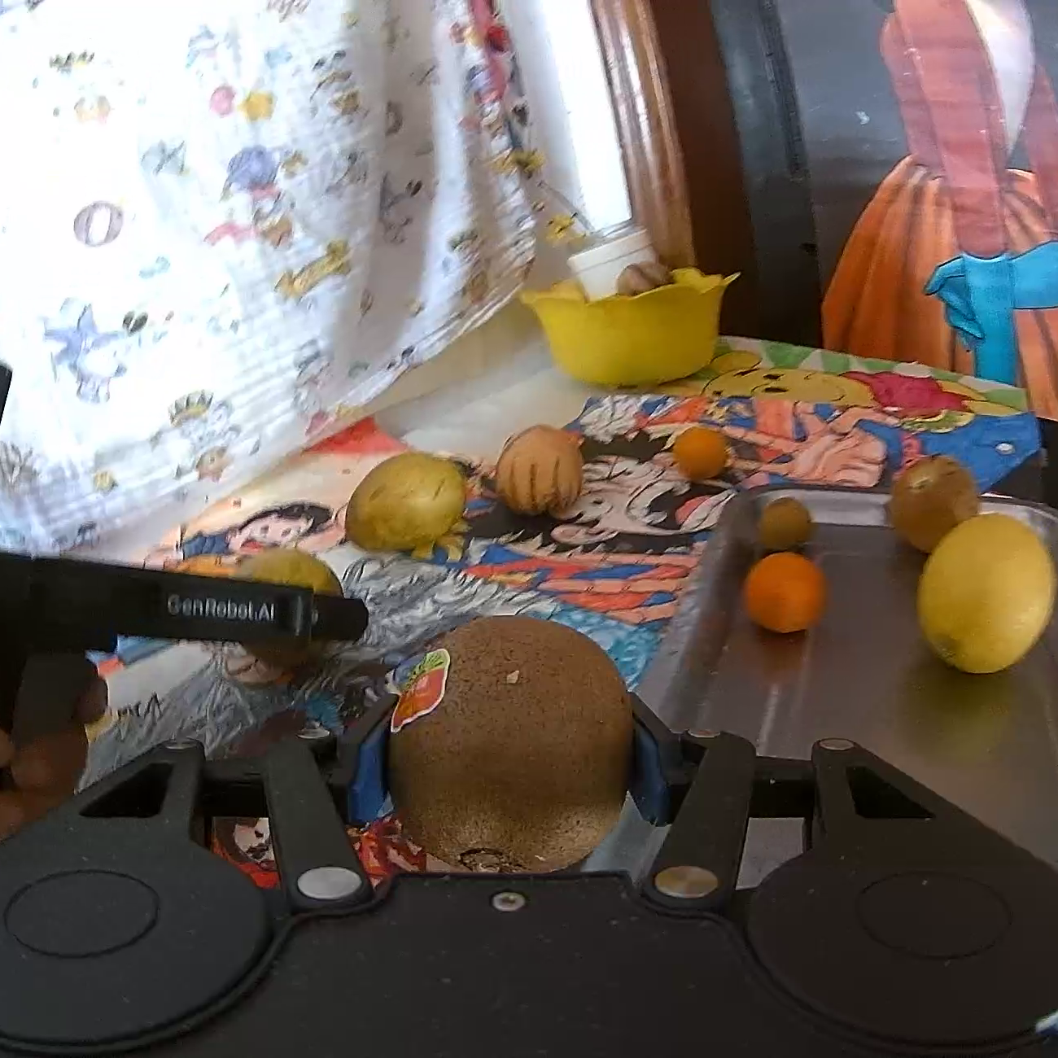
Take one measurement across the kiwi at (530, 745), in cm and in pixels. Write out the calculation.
Actual size ≈ 4.6 cm
Endpoints: (388, 741), (632, 748)
Apparent size = √((632 − 388)² + (748 − 741)²) = 244 px
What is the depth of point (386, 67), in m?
0.404
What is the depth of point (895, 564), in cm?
24.6
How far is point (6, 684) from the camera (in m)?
0.131
